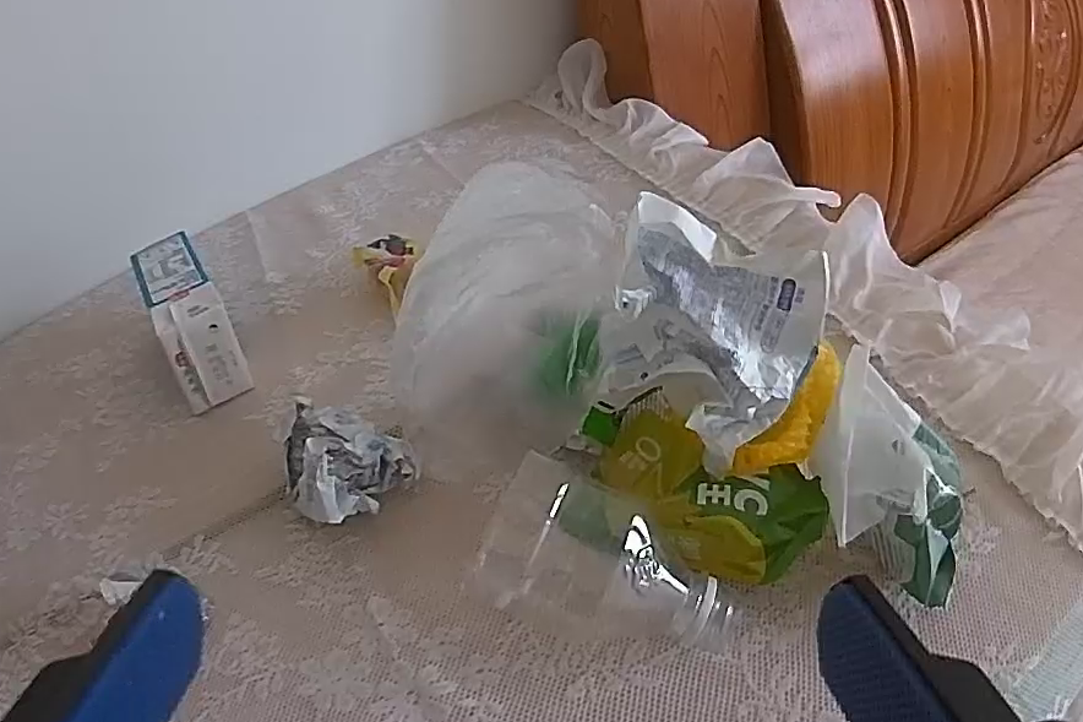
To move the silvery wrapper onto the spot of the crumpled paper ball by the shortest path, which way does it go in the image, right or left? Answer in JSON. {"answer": "left"}
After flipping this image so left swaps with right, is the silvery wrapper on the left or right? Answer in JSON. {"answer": "left"}
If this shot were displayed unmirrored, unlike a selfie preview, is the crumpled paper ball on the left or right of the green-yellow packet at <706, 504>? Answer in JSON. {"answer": "left"}
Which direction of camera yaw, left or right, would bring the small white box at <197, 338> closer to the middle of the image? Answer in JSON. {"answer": "left"}
